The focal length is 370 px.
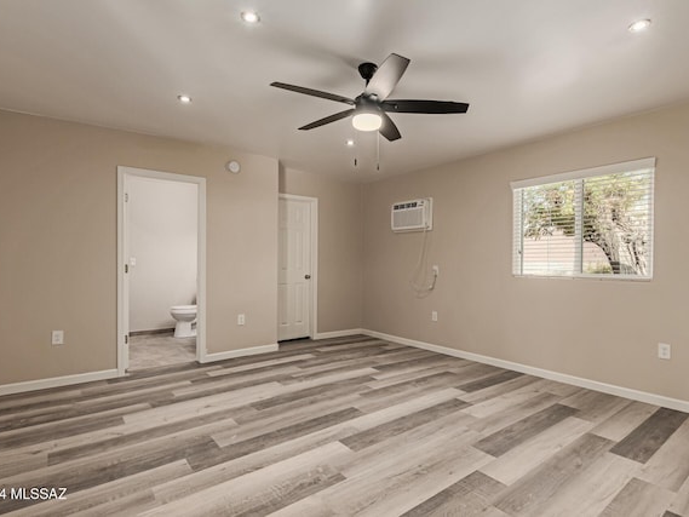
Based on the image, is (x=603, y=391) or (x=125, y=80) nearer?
(x=125, y=80)

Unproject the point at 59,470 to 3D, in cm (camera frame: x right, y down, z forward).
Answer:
(-161, 120, 213)

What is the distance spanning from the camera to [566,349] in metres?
3.67

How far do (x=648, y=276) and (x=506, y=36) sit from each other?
7.90 feet

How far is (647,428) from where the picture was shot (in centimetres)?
265

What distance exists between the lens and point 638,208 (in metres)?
3.22

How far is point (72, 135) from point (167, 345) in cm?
293

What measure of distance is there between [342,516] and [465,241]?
11.7ft

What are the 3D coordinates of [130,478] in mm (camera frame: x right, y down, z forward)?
(-1163, 1197, 2037)

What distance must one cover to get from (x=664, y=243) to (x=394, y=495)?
2.98 metres

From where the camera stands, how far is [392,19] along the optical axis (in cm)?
201

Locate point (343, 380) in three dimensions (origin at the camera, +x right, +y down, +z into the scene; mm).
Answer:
(-10, 1208, 3672)

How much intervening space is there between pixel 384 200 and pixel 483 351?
8.82ft

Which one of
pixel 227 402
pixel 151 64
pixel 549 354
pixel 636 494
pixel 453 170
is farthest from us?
pixel 453 170

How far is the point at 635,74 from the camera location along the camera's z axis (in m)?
2.55

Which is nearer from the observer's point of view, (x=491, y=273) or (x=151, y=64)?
(x=151, y=64)

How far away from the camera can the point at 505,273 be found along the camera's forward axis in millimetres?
4188

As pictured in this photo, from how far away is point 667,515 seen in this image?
176cm

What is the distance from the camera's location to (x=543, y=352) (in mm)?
3854

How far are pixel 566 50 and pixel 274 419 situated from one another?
3.18 metres

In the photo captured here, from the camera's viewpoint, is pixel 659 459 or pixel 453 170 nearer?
pixel 659 459

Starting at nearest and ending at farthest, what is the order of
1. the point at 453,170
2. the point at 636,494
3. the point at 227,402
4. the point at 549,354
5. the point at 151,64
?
1. the point at 636,494
2. the point at 151,64
3. the point at 227,402
4. the point at 549,354
5. the point at 453,170

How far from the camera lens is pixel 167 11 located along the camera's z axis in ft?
6.57
